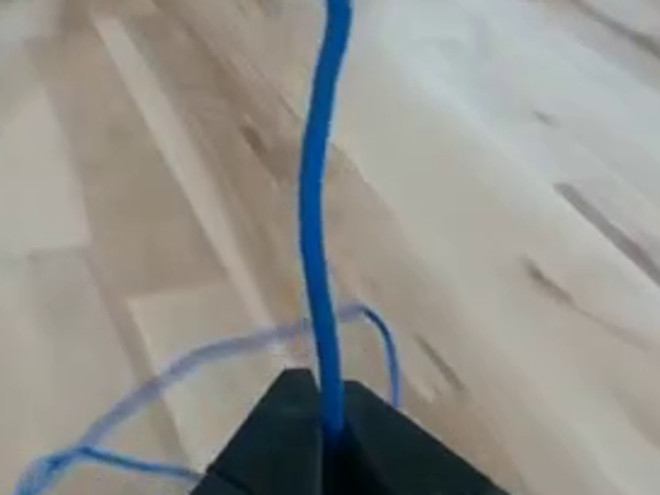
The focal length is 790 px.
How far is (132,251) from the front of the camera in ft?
1.047

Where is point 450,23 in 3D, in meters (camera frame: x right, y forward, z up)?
(0.078, 0.538, 0.149)

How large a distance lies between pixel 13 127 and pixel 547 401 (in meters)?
0.274

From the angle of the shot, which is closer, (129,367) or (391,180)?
(129,367)

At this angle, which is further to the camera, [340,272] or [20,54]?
[20,54]

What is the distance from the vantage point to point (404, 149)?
41.0 cm

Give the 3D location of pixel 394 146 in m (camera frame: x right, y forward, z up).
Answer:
(0.032, 0.411, 0.051)

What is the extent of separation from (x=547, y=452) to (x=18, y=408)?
0.180 meters

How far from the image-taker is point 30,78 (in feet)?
1.350

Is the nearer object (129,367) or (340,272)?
(129,367)

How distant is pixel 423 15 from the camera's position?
0.543m

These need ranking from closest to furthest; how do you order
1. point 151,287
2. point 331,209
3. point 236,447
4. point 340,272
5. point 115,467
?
point 236,447 < point 115,467 < point 151,287 < point 340,272 < point 331,209

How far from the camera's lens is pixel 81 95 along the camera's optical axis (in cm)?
40.6

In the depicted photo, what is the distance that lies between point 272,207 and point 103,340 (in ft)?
0.356

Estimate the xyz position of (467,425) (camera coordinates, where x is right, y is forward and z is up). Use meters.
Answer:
(0.047, 0.278, -0.062)

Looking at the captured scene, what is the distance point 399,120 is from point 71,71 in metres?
0.181

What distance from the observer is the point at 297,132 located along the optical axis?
40.8 cm

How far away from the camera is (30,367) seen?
265 millimetres

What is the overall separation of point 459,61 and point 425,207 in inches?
6.23

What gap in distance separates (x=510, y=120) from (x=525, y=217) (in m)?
0.088

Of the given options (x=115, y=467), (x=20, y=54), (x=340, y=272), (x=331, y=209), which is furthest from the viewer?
(x=20, y=54)

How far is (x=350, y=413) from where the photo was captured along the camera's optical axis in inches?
3.59

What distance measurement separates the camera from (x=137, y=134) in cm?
38.6
